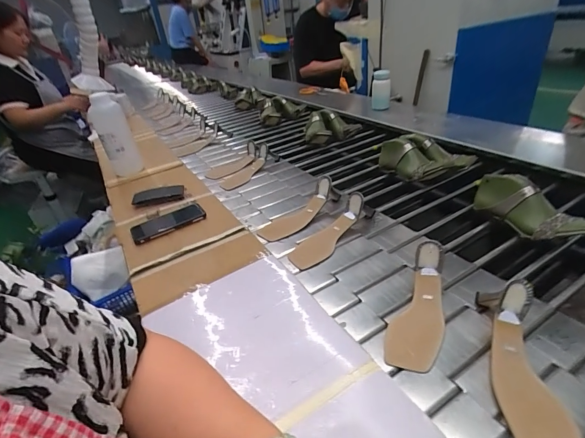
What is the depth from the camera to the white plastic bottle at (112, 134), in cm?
101.6
